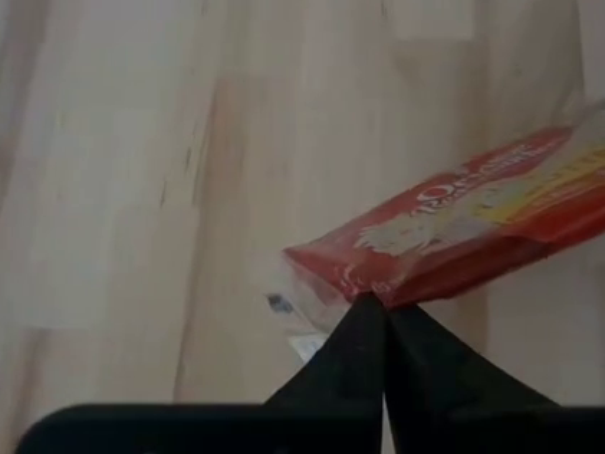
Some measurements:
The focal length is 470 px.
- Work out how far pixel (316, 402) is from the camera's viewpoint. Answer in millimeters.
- Its depth is about 58 mm.
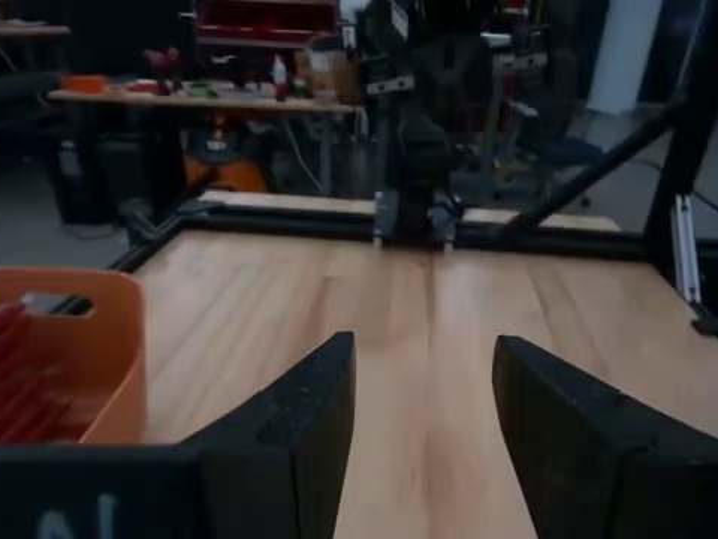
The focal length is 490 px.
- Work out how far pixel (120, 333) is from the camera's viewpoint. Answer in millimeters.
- Its depth is about 408 mm.
